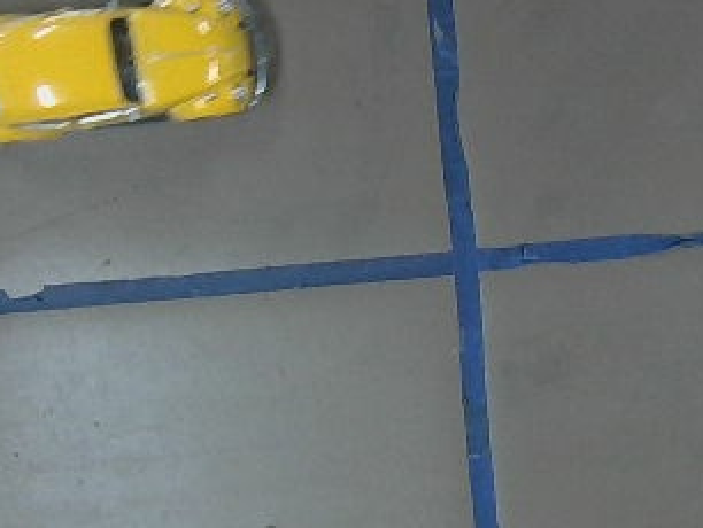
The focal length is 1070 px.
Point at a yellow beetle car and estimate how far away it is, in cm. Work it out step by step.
Position in the image: (24, 79)
Opposite edges: (95, 9), (111, 125)
Apparent size = √((111 − 95)² + (125 − 9)²) = 117 px
Real size ≈ 4.3 cm
Depth = focal length × real size / apparent size = 1070 × 4.3 / 117 = 39.3 cm
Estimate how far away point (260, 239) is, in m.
0.440
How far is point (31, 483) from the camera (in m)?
0.458
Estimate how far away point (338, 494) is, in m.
0.461
